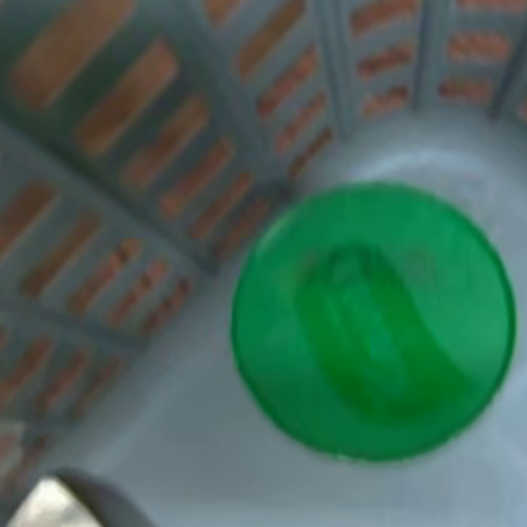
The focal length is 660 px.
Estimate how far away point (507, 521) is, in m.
0.223
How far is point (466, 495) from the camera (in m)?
0.226
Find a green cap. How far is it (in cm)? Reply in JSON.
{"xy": [373, 310], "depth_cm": 15.2}
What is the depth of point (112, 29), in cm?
11.6
